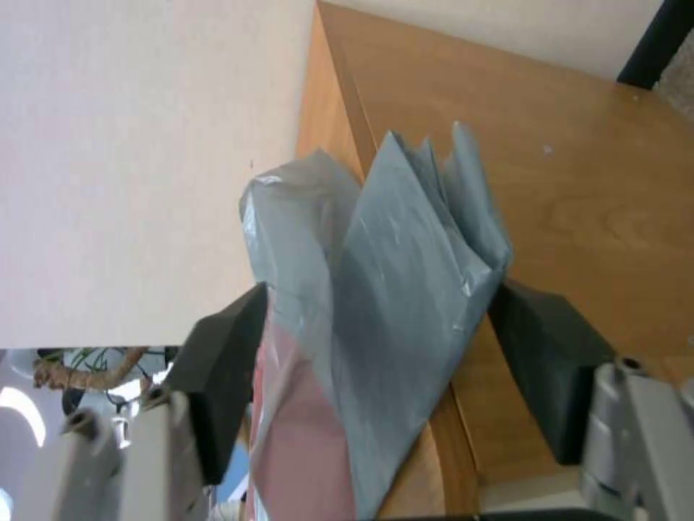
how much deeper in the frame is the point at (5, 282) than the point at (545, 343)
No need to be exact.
In this image, the point at (5, 282) is behind the point at (545, 343) by roughly 13in.
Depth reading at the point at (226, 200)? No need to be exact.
The distance from the camera to the point at (226, 200) comes out to 17in.
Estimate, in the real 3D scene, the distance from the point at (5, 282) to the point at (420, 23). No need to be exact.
The 3D distance between the point at (5, 282) and the point at (420, 23) comes to 21in.
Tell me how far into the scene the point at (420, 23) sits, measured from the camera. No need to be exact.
From where the picture was taken, the point at (420, 23) is about 14in away.
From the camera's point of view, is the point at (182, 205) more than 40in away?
No
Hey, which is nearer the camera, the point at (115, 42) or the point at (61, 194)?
From the camera's viewpoint, the closer of the point at (115, 42) and the point at (61, 194) is the point at (115, 42).
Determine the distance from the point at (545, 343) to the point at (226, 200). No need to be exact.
The distance separating the point at (545, 343) and the point at (226, 200) is roughly 15in.
